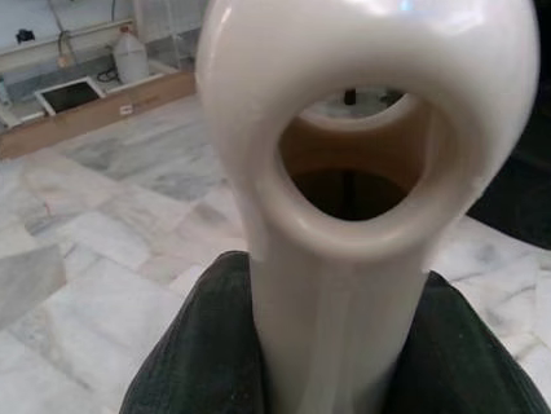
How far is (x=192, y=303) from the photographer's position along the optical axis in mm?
87

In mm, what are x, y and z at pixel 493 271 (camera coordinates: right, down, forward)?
(509, 150, 1214)

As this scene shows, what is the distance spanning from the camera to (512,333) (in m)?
1.058

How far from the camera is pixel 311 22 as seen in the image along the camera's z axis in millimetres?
56

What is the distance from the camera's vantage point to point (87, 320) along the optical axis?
3.873 feet

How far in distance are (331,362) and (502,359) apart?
0.093 feet

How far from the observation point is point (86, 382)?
1035mm

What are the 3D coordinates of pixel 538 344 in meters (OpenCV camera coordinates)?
(0.526, 0.275, 1.028)

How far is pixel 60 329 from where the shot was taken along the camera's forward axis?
45.80 inches

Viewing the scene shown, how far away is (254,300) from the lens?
68 millimetres

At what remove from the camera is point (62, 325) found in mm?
1175

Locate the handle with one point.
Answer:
[344, 251]

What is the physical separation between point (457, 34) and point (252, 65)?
23mm

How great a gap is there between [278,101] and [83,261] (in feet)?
4.587
